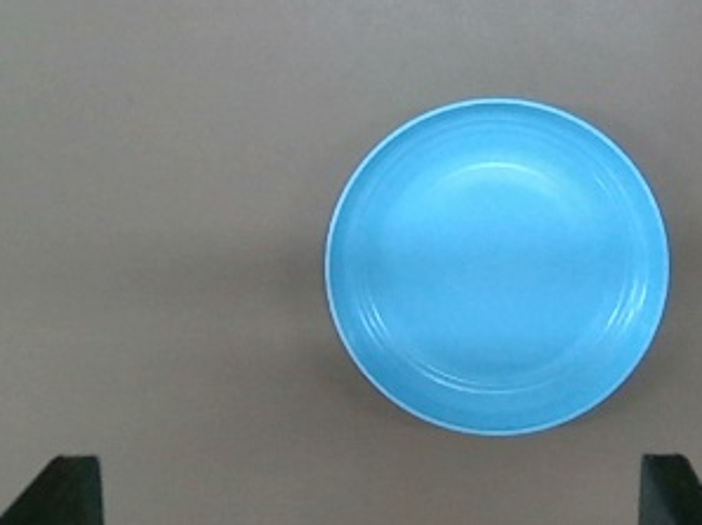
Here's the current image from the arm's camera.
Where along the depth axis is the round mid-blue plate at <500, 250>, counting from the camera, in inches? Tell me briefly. The camera is separated from the round mid-blue plate at <500, 250> by 21.3 in.
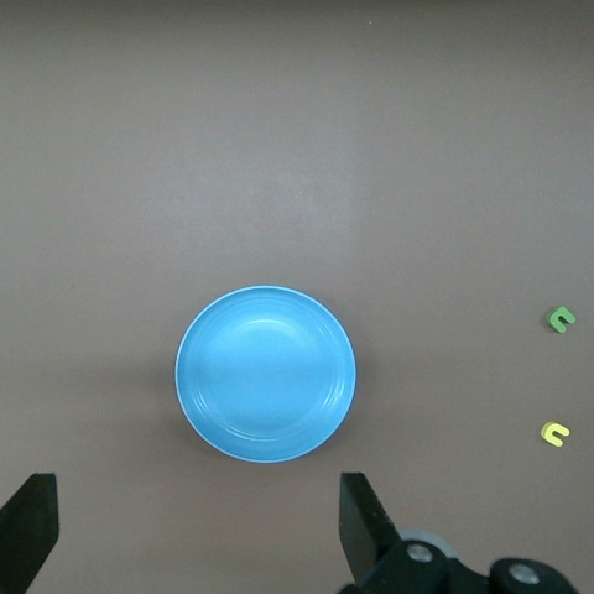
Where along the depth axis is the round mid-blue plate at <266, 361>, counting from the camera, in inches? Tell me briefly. The camera is separated from the round mid-blue plate at <266, 361> by 21.3 in.
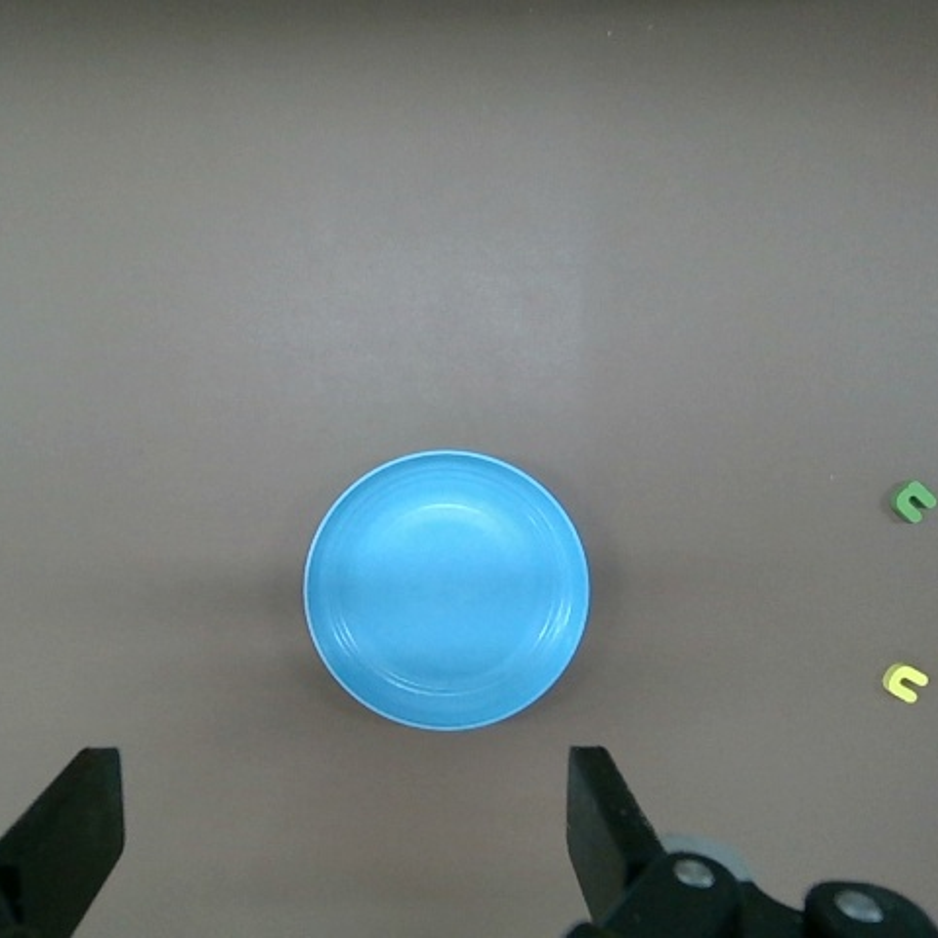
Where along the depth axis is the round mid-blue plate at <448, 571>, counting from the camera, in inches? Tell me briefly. The camera is separated from the round mid-blue plate at <448, 571> by 21.2 in.
